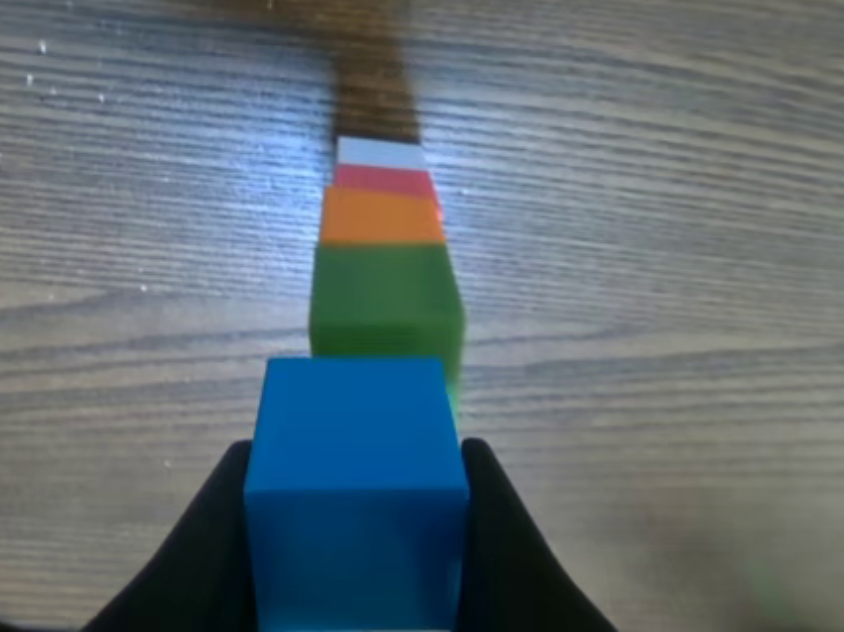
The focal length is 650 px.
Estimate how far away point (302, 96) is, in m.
0.188
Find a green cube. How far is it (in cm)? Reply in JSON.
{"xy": [387, 314], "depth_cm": 11.1}
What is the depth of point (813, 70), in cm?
18.7
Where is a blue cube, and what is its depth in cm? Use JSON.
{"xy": [357, 486], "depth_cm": 7.7}
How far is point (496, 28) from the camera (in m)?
0.180
